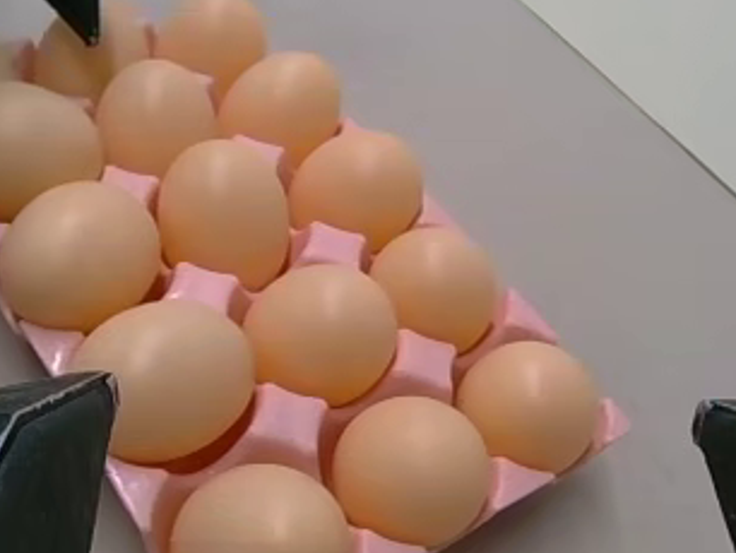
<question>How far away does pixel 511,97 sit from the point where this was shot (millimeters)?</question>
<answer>433</answer>
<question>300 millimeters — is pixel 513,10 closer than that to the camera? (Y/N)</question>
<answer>N.</answer>
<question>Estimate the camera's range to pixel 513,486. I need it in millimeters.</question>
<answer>249</answer>
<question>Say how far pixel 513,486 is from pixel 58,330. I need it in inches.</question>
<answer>5.0</answer>
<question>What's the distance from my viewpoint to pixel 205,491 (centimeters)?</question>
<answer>21.9</answer>
